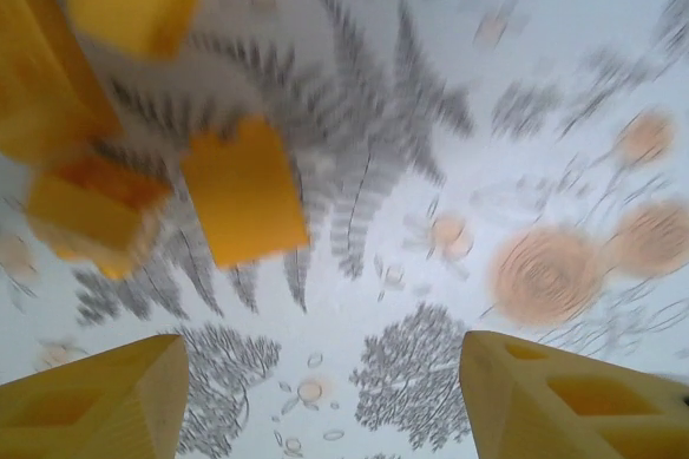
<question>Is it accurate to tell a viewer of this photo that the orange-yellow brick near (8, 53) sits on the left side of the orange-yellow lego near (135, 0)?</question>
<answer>yes</answer>
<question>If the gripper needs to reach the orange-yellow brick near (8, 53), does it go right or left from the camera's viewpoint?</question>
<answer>left</answer>
